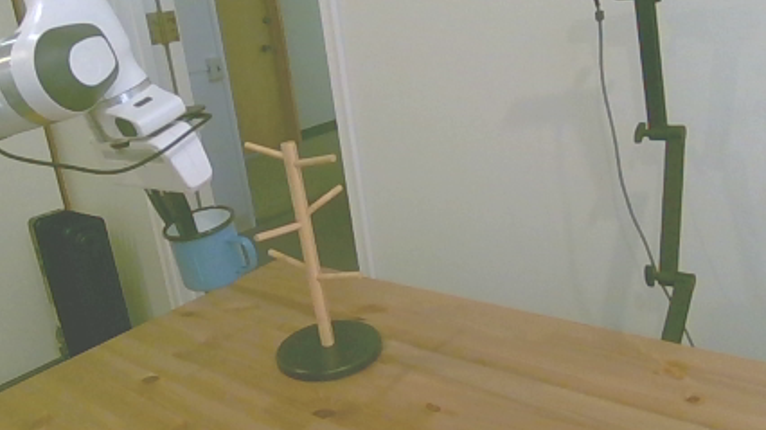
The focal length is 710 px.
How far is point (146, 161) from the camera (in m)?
0.828
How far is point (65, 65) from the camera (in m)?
0.689
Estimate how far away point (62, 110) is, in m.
0.703
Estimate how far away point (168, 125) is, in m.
0.794
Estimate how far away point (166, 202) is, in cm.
87.3
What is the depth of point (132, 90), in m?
0.798
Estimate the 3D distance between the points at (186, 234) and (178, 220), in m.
0.024
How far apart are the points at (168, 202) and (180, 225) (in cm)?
3.7
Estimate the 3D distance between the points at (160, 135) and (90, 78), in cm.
9.8
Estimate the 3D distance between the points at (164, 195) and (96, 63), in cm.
19.7
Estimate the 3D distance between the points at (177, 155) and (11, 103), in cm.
16.9
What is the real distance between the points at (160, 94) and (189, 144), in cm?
6.9
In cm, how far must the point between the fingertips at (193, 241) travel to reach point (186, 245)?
1.3
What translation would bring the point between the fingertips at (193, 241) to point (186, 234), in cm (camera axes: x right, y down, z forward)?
-0.4, -1.1, -1.9
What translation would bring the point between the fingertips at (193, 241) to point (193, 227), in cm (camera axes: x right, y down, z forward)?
0.4, -1.9, -1.3
